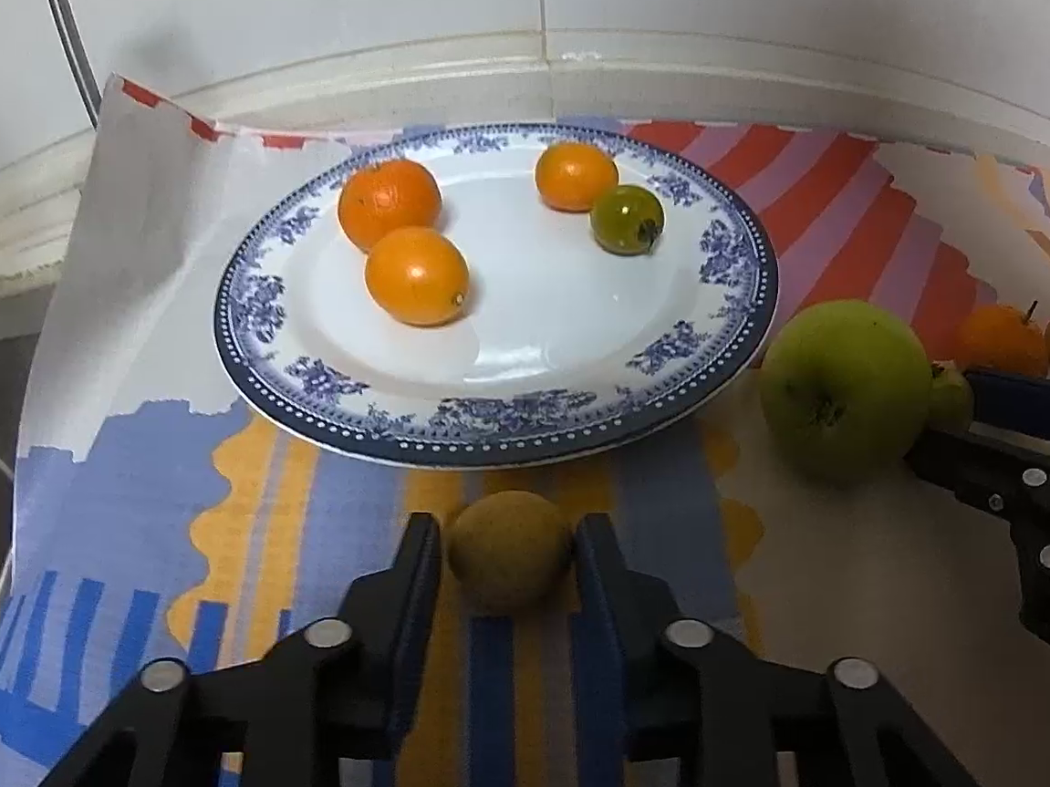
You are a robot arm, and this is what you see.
If the colourful striped cloth at 296,498 were pushed sideways toward the image's nearest edge, would it go right or left? Left.
Which way should I slide the crop box to centre the colourful striped cloth at 296,498, right or left? Left.
